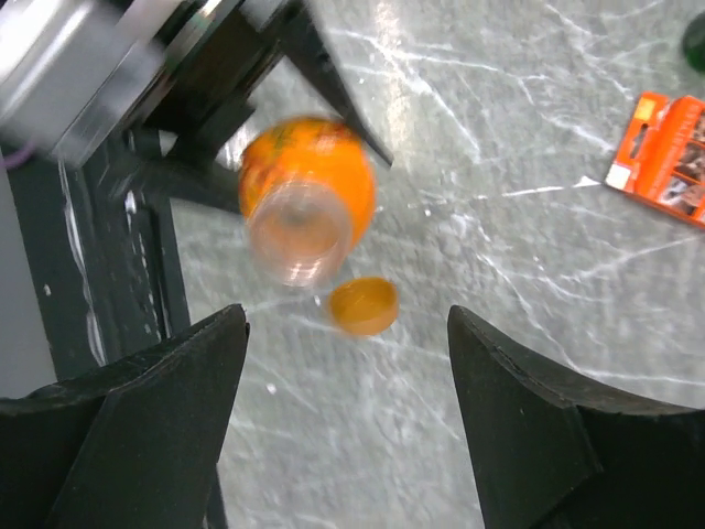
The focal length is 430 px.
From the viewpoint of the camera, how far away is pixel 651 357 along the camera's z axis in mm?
456

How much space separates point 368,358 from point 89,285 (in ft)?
0.968

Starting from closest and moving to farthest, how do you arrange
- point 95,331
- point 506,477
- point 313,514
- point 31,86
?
point 506,477
point 31,86
point 95,331
point 313,514

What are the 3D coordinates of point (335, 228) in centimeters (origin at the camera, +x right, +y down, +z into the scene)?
(-1.0, -1.3, 17.0)

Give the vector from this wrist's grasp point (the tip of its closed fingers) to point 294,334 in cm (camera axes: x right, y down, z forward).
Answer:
(-6.3, 5.7, 30.1)

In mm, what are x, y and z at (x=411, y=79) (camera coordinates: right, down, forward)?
(49, -176, 419)

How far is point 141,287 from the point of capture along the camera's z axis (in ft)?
1.450

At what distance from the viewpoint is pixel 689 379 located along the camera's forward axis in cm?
46.0

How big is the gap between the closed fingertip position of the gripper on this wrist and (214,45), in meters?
0.118

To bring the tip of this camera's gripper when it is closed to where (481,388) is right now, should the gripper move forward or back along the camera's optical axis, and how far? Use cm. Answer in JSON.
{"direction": "back", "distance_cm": 4.3}

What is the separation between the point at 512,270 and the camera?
1.454ft

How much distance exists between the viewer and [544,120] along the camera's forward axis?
16.71 inches

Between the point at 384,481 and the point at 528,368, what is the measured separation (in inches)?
17.31

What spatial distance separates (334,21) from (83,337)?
40.6 cm

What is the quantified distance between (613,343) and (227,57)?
0.455 meters

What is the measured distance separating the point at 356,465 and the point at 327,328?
156mm

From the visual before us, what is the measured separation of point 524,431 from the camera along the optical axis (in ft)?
0.255

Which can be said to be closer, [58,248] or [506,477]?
[506,477]

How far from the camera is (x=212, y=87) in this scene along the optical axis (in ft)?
0.638

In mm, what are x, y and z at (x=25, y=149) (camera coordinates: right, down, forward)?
(-326, -110, 417)

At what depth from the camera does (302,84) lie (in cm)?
41.8

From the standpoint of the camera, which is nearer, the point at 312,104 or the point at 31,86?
the point at 31,86

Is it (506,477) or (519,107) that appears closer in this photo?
(506,477)

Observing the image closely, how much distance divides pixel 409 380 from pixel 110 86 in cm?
39.8

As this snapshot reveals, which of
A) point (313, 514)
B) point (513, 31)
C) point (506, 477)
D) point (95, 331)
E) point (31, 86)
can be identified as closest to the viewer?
point (506, 477)

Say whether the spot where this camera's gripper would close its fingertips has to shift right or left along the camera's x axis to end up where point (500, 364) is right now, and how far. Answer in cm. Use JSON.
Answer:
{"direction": "right", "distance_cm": 3.5}

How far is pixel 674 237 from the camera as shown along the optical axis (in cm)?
44.0
